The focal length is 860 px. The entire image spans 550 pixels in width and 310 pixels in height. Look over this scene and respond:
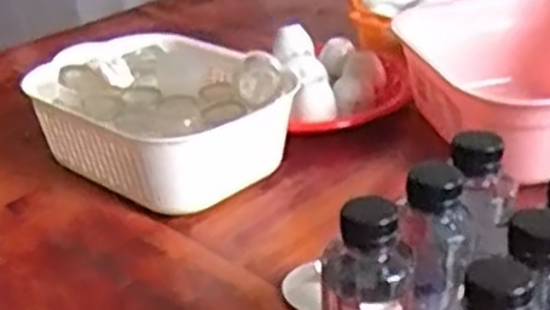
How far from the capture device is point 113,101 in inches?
37.01

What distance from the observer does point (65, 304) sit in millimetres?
721

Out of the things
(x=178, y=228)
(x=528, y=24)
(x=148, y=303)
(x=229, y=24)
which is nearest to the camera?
(x=148, y=303)

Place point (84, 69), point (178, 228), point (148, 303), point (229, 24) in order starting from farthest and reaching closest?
point (229, 24)
point (84, 69)
point (178, 228)
point (148, 303)

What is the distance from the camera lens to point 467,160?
54.6cm

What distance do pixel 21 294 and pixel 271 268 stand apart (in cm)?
22.7

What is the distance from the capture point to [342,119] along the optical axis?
101.5cm

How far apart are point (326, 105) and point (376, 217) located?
1.782 feet

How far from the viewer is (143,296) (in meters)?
0.739

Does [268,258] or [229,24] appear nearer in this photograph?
[268,258]

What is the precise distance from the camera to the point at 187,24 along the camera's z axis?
1.435 metres

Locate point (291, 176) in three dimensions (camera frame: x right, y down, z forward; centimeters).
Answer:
(1.8, 2.3, 93.2)

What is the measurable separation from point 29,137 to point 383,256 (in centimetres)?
62.5

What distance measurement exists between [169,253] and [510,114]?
1.135 ft

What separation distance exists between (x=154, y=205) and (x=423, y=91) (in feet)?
1.102

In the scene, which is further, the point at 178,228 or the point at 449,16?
the point at 449,16

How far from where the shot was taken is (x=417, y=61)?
39.53 inches

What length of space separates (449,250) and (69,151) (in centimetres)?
51.3

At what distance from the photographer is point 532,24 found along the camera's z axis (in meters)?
1.059

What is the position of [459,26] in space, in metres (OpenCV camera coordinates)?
(0.216, -0.150, 1.053)

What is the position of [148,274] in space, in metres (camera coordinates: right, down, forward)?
(-0.116, 0.109, 0.772)

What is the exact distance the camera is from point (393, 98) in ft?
3.451
